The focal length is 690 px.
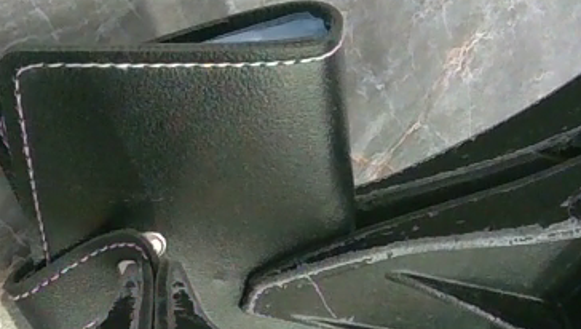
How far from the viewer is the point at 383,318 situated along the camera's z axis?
181mm

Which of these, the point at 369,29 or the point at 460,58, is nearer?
the point at 369,29

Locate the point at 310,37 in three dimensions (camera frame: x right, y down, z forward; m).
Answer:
(0.003, -0.024, 0.134)

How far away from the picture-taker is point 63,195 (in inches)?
5.40

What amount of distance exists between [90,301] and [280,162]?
0.05 meters

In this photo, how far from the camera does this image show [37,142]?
0.13m

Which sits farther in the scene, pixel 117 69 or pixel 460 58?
pixel 460 58

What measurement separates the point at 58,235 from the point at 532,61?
0.757 ft

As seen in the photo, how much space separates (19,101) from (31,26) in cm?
3.5

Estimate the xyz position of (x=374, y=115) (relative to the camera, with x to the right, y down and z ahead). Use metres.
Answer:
(0.027, -0.016, 0.243)

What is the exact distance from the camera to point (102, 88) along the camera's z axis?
125mm

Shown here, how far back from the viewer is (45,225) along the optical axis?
0.14 meters

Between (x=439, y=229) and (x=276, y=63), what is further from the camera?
(x=439, y=229)

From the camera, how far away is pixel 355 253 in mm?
164

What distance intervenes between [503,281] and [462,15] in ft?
0.41

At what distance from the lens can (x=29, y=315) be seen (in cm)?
14.9

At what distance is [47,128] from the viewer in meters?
0.13

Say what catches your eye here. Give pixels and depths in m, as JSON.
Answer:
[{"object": "card holder", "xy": [195, 142], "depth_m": 0.137}]
